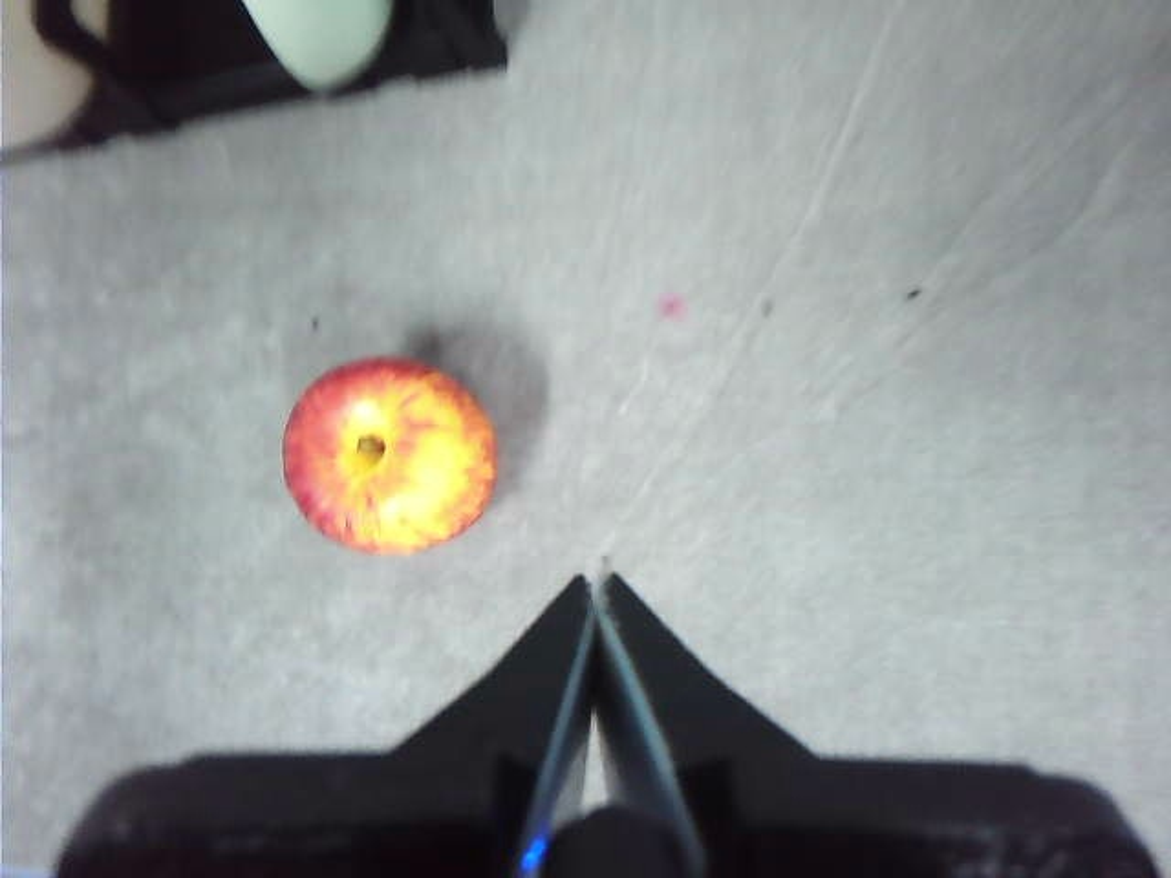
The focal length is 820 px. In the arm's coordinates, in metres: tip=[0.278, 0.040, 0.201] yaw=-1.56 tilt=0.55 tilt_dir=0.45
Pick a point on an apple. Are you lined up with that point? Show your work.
Apple: pixel (388, 456)
Spot straight below the gripper: (722, 565)
Gap right in the picture ~ -0.111 m
Gap up in the picture ~ 0.037 m
Picture right, in the arm's axes = (cos(yaw), sin(yaw)) = (cos(-1.56), sin(-1.56)) = (0.011, -1.000)
Picture up, in the arm's axes = (-sin(yaw), cos(yaw)) = (1.000, 0.011)
Move = gap right * picture right + gap up * picture up = -0.111 * (0.011, -1.000) + 0.037 * (1.000, 0.011) = (0.036, 0.111) m
Goal = tip + move = (0.278, 0.040) + (0.036, 0.111) = (0.314, 0.151) m
Length of the move = sqrt(0.036**2 + 0.111**2) = 0.117 m
Lined up (within 0.02 m)? 0.117 >= 0.02, so no
